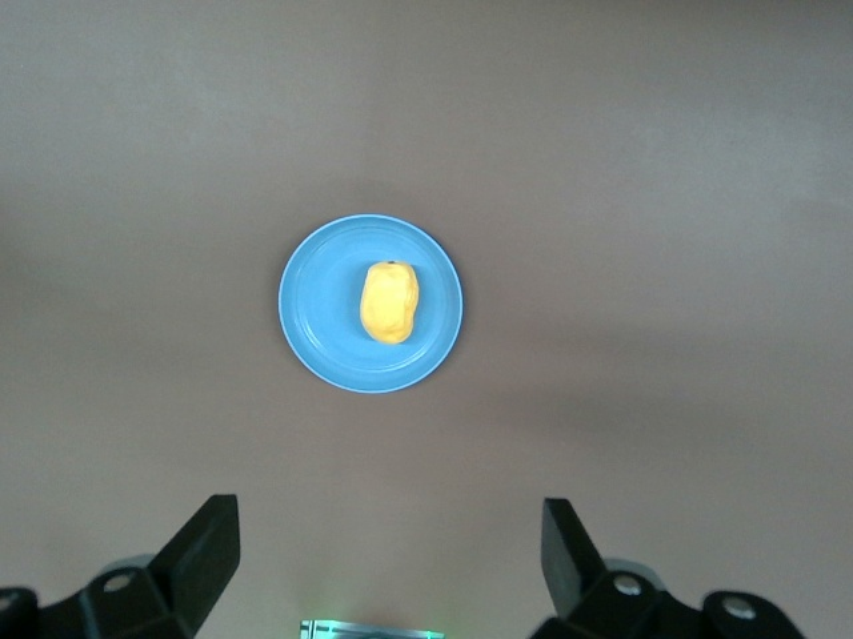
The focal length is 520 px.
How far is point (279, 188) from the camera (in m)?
0.556
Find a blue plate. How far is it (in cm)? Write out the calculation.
Location: (324, 276)
Edges: (279, 303), (461, 303)
Span in the image = 461 - 279 = 182 px
Real span ~ 20.3 cm
Depth = focal length * real span / span in the image = 520 * 20.3 / 182 = 58.0 cm
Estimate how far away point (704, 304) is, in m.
0.594
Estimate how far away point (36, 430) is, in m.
0.620
